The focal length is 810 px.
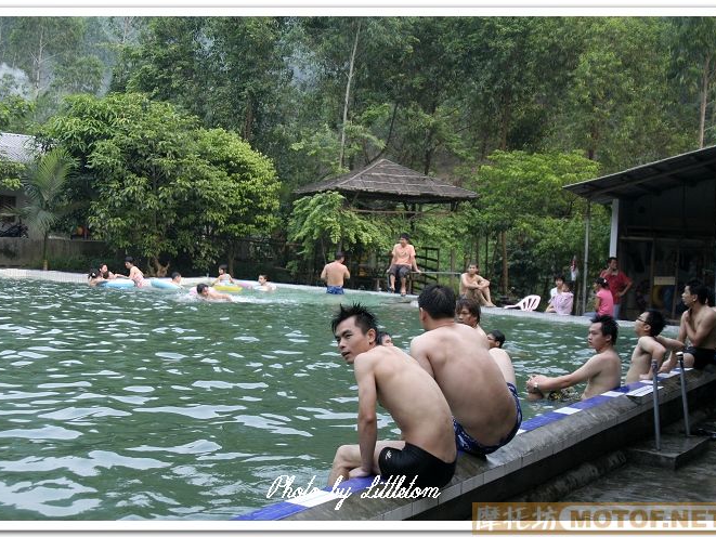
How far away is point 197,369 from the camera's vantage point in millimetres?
8594

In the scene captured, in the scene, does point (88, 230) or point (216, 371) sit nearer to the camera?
point (216, 371)

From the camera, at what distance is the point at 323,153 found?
24.5m

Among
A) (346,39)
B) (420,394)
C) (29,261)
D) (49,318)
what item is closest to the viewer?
(420,394)

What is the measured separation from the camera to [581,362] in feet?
34.6

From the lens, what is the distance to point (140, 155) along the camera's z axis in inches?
815

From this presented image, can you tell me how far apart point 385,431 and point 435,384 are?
2811 millimetres

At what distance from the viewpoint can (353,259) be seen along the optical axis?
2217 centimetres

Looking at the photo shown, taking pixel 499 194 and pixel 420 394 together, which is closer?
pixel 420 394

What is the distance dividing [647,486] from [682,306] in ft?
41.4

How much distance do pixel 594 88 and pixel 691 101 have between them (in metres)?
4.35

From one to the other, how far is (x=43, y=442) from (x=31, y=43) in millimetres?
41813

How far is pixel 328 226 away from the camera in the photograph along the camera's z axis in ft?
66.7

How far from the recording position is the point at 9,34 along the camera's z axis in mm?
40943

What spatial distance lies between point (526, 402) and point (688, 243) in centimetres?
1088

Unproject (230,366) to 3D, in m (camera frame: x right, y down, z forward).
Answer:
(-1.40, 1.08, 8.90)

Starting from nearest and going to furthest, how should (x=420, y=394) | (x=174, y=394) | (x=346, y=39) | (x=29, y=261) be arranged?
(x=420, y=394), (x=174, y=394), (x=29, y=261), (x=346, y=39)

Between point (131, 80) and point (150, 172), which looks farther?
point (131, 80)

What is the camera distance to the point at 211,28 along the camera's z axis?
25142mm

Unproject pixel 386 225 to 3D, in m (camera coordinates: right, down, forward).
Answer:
(0.75, -1.14, 21.64)

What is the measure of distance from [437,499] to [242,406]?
3596 mm

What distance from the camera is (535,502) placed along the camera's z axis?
471 cm

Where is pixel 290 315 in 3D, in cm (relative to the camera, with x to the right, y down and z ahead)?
(-116, 81, 1400)
